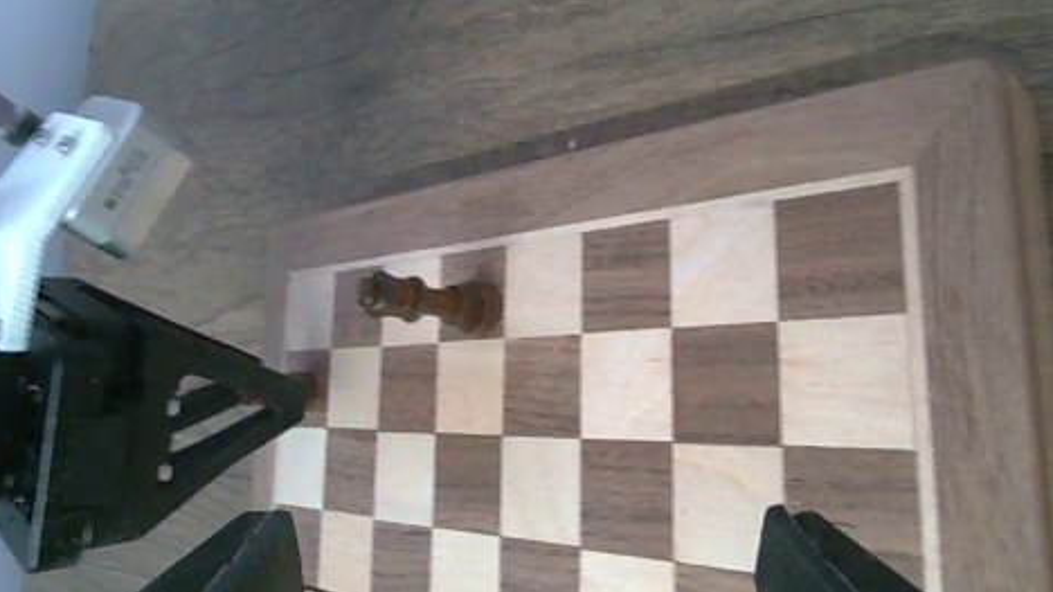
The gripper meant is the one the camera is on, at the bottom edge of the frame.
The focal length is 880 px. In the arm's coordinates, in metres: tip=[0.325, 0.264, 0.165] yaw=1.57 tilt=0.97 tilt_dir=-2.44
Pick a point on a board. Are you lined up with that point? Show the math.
Board: pixel (784, 305)
Going straight down, the gripper lands at: (936, 522)
Gap right in the picture ≈ -0.030 m
Gap up in the picture ≈ 0.049 m
Picture right, in the arm's axes = (cos(yaw), sin(yaw)) = (cos(1.57), sin(1.57)) = (0.001, 1.000)
Picture up, in the arm's axes = (-sin(yaw), cos(yaw)) = (-1.000, 0.001)
Move = gap right * picture right + gap up * picture up = -0.030 * (0.001, 1.000) + 0.049 * (-1.000, 0.001) = (-0.049, -0.030) m
Target = tip + move = (0.325, 0.264) + (-0.049, -0.030) = (0.276, 0.234) m
Length of the move = sqrt((-0.049)^2 + (-0.030)^2) = 0.057 m
Lined up (within 0.02 m)? 0.057 >= 0.02, so no
